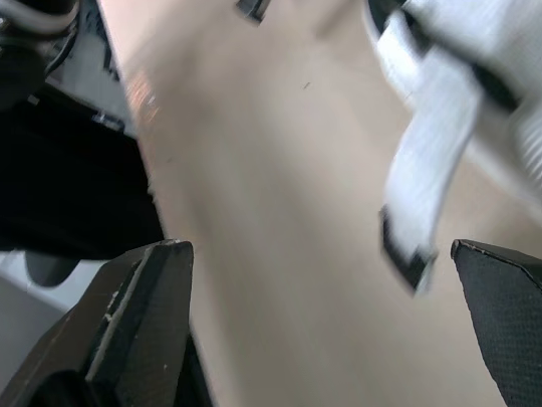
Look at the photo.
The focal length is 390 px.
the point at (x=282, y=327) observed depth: 16.4 centimeters
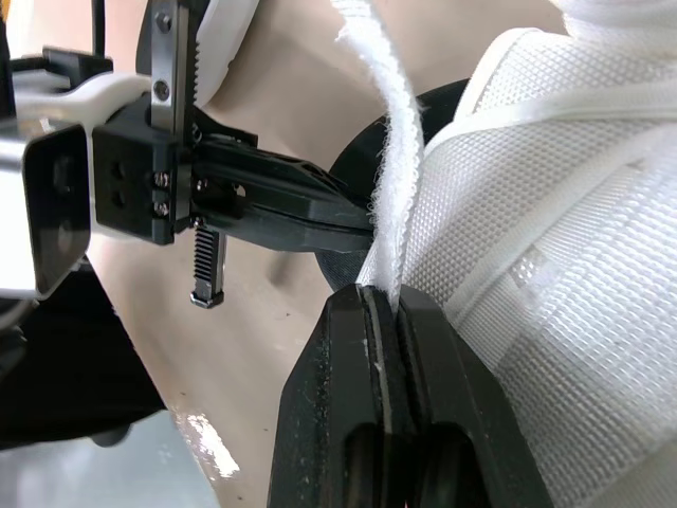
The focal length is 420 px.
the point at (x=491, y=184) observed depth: 9.9 centimeters
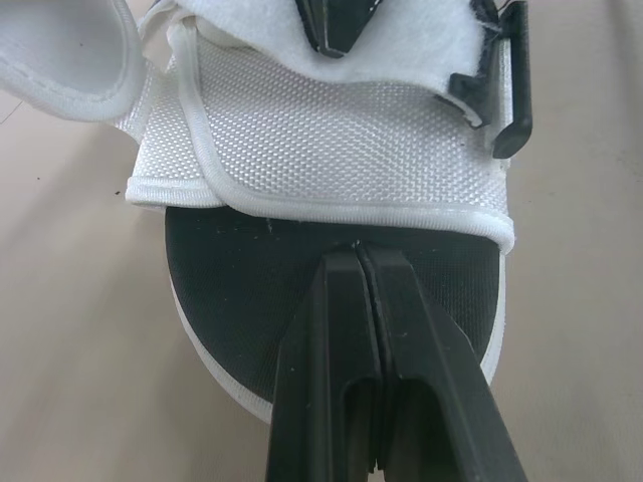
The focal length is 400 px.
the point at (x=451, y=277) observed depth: 9.3 centimeters
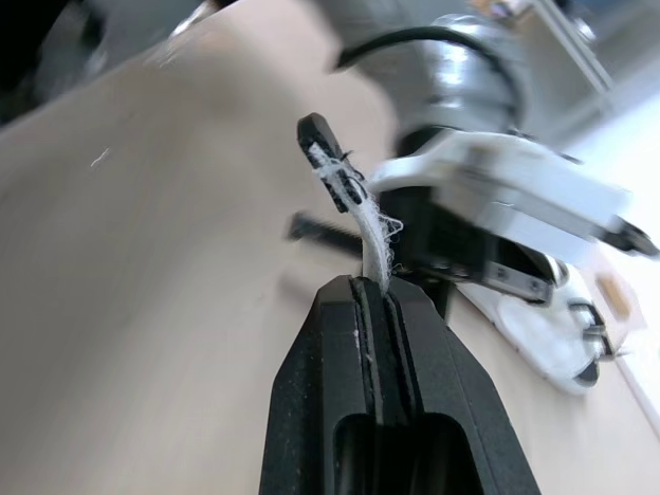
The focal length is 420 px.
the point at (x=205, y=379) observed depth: 16.1 centimeters
